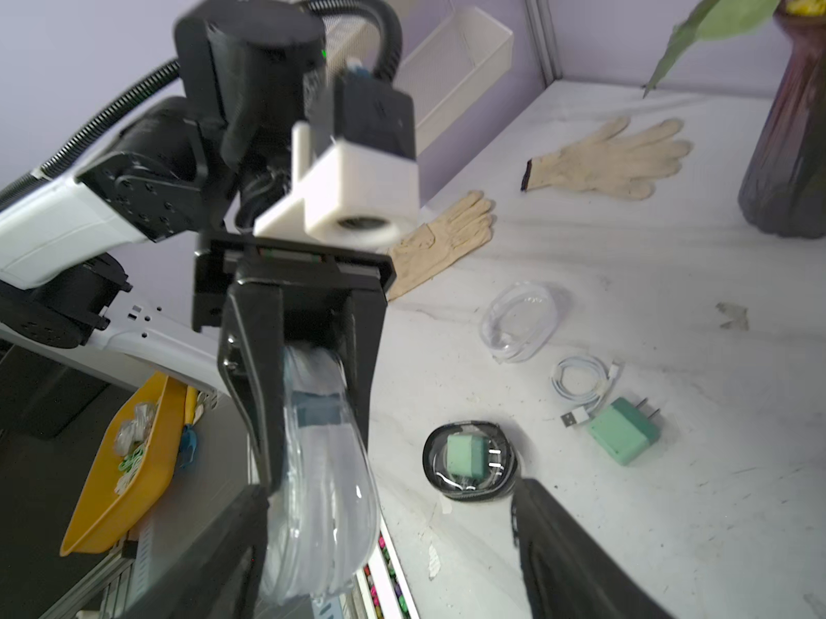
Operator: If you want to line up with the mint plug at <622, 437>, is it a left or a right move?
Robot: Looks like right.
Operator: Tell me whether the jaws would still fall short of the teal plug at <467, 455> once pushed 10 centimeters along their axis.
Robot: yes
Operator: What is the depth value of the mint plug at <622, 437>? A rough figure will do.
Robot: Approximately 33 centimeters.
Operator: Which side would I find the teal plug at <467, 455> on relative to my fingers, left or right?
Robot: That's right.
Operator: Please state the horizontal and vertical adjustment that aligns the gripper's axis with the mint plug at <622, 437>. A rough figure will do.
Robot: To line the gripper up with the mint plug at <622, 437> in its own frame, it should move 22 centimeters to the right and 16 centimeters down.
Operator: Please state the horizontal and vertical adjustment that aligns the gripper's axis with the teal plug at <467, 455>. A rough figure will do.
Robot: Move the gripper 9 centimeters to the right and 23 centimeters down.
